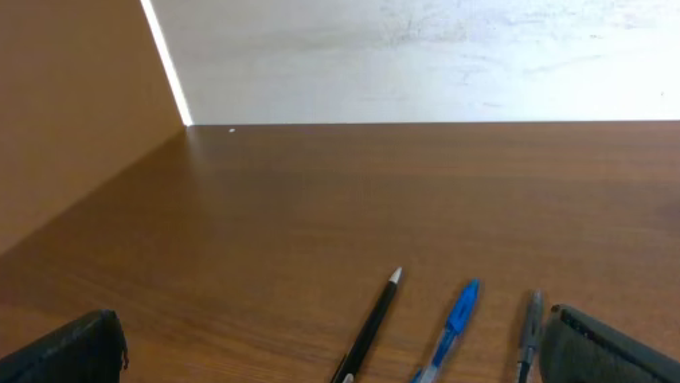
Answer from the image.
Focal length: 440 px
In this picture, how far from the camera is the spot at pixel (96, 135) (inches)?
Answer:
Maybe 24.0 in.
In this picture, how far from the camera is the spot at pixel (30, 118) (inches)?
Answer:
Maybe 20.6 in.
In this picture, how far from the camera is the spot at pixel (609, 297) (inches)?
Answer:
Maybe 12.2 in.
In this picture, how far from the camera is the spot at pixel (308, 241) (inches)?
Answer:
Maybe 16.7 in.
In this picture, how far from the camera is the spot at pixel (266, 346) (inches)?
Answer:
Maybe 12.6 in.
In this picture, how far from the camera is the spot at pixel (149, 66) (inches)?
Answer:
Maybe 27.4 in.
